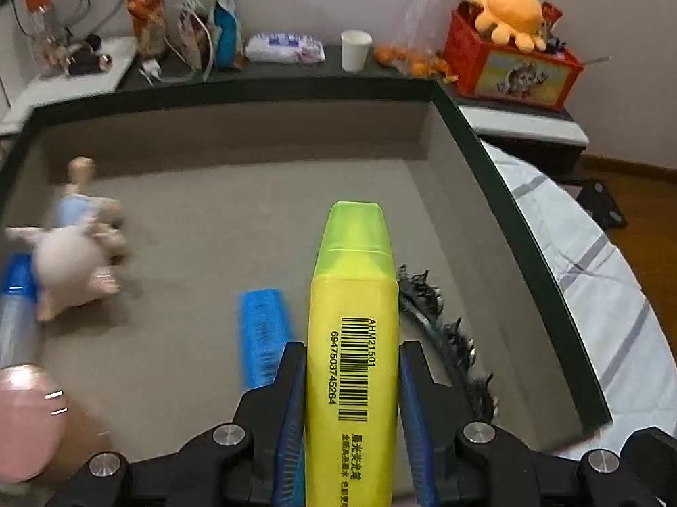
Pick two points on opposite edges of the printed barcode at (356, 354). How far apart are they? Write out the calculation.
Real span ≈ 2.8 cm
Edge pixels: (355, 421), (358, 318)
Span in the image = sqrt((358 - 355)^2 + (421 - 318)^2) = 103 px
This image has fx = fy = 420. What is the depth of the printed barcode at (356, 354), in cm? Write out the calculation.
Depth = focal length * real span / span in the image = 420 * 2.8 / 103 = 11.4 cm
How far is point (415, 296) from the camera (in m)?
0.214
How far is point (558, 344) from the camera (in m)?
0.157
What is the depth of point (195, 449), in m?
0.073
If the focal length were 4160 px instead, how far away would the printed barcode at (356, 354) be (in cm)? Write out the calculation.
Depth = focal length * real span / span in the image = 4160 * 2.8 / 103 = 113.1 cm
